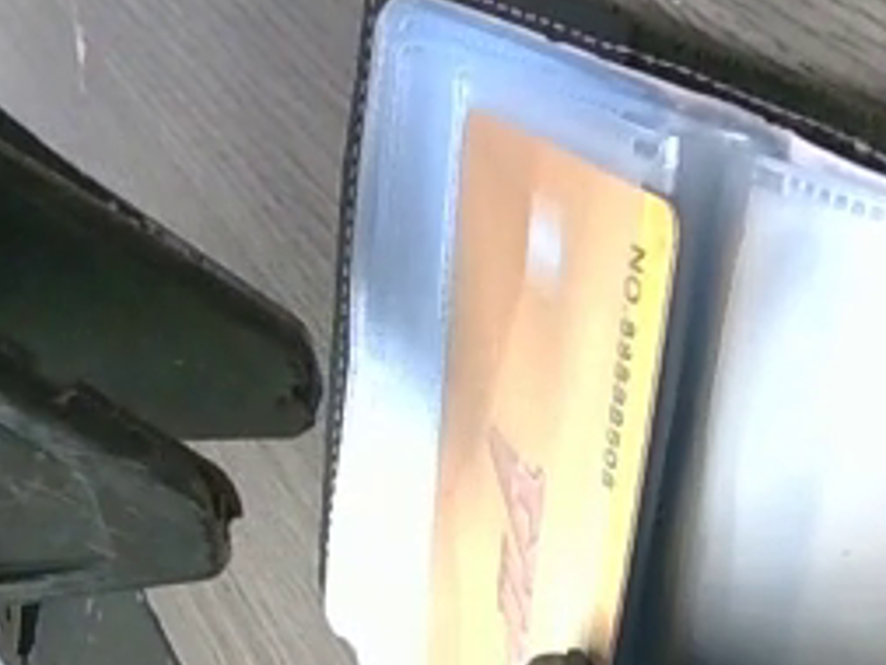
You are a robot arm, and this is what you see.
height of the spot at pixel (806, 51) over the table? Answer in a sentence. Its height is 0.0 inches.
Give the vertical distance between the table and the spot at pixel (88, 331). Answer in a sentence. It's 1.8 inches up.
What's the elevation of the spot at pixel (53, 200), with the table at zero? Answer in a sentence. Its height is 2.0 inches.
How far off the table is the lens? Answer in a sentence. It's 3.8 inches up.
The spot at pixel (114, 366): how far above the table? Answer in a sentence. Its height is 1.7 inches.
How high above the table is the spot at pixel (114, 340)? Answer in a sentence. It's 1.7 inches up.
